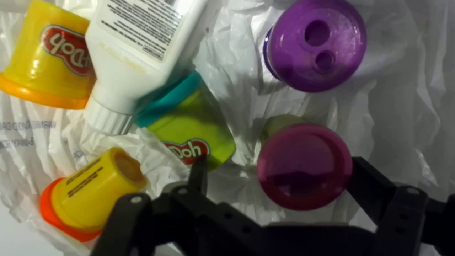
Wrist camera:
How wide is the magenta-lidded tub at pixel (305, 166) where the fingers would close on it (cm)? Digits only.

5.2

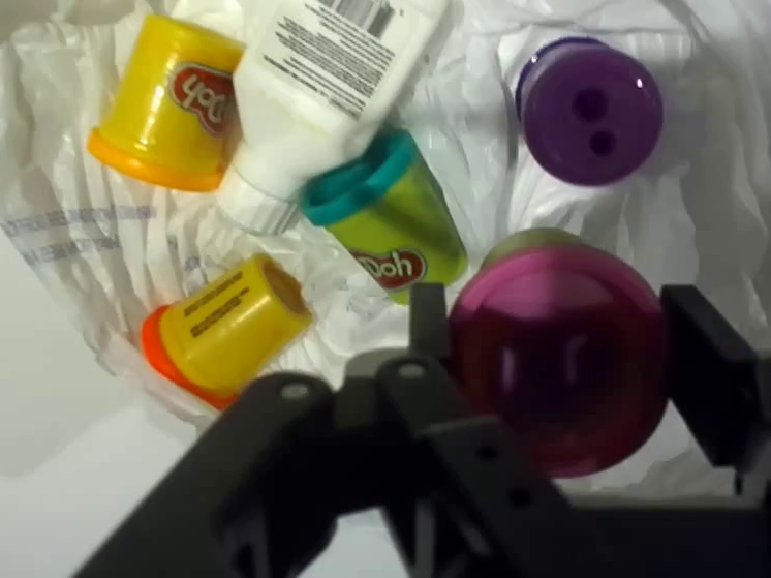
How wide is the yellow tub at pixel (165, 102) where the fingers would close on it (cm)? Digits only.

4.3

